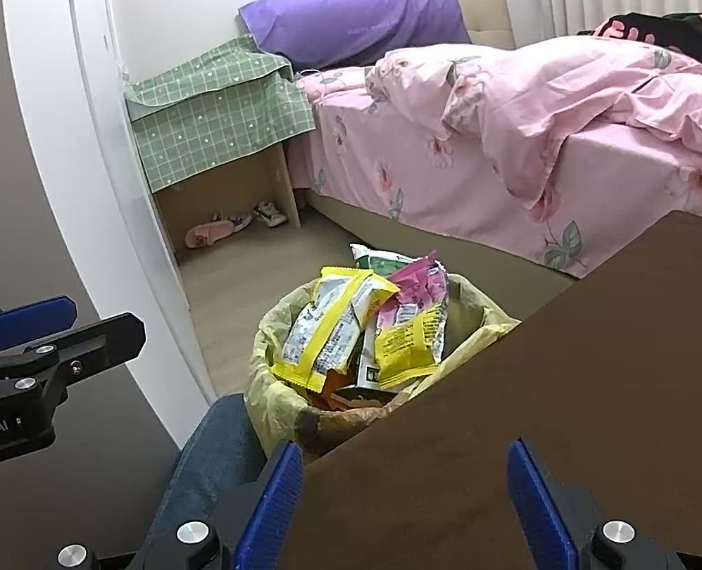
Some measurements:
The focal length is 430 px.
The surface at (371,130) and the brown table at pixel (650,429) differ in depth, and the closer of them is the brown table at pixel (650,429).
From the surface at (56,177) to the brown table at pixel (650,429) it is 48.8 cm.
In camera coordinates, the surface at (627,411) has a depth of 23.3 cm.
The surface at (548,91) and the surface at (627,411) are 59.3 cm apart.
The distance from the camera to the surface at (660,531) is 16.3 cm.
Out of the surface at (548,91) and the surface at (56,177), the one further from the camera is the surface at (548,91).
